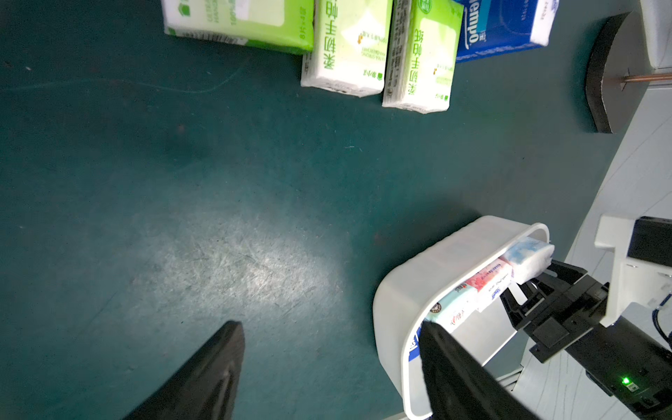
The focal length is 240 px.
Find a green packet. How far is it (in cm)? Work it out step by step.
Position in the image: (267, 23)
Edge pixels: (164, 27), (312, 27)
Span in the image = 312 - 164 = 148 px
Physical span ≈ 7.0 cm
Distance = focal length * physical span / span in the image = 240 * 7.0 / 148 = 11.4 cm
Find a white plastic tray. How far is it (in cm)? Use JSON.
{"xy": [416, 285], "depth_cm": 22.1}
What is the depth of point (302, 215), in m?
0.189
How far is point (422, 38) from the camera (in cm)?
16.5
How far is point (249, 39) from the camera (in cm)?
12.0
